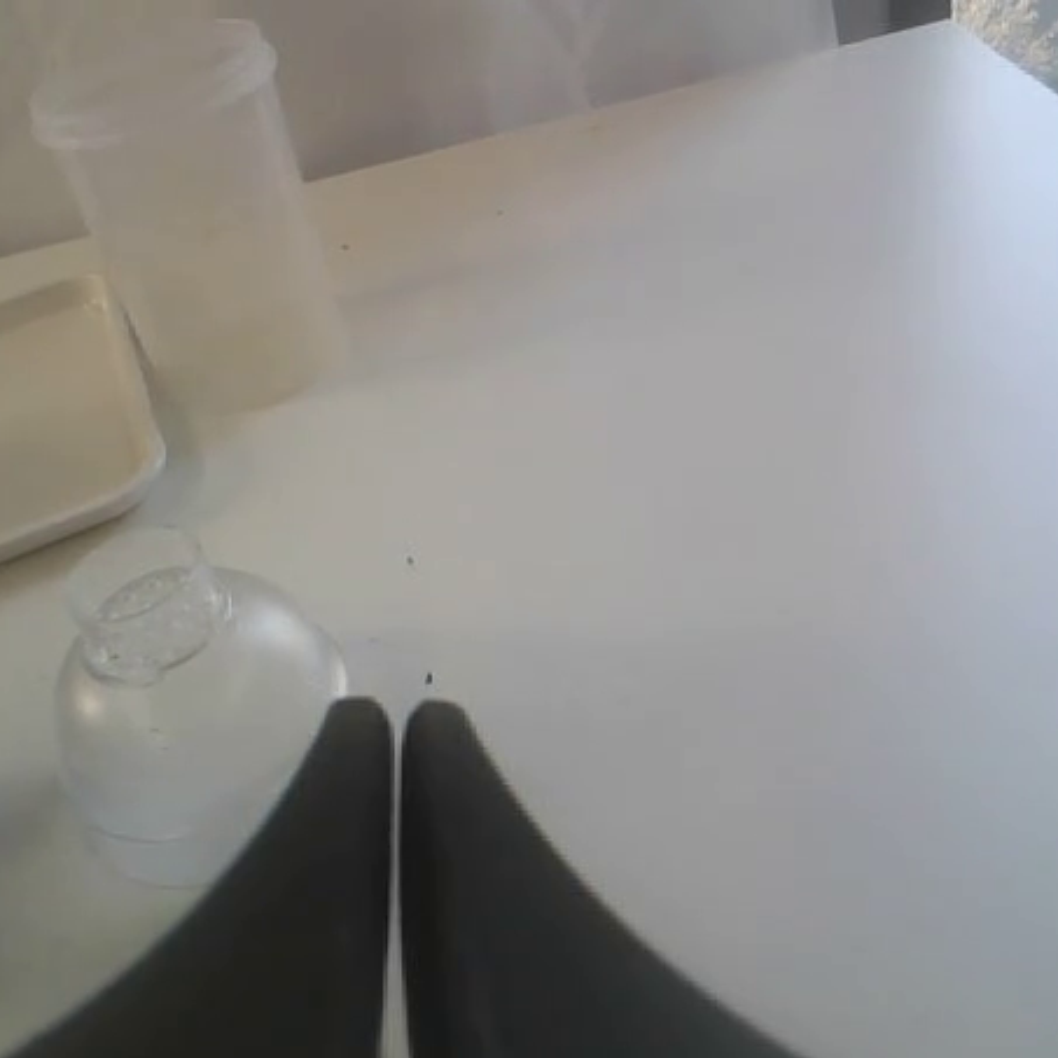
Operator: If the frosted translucent tumbler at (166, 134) were shoved to the left across the picture, would it head toward the middle or the edge?
Robot: The edge.
Operator: Would panning the wrist camera slightly left bring the frosted translucent tumbler nearer the image centre?
Robot: Yes.
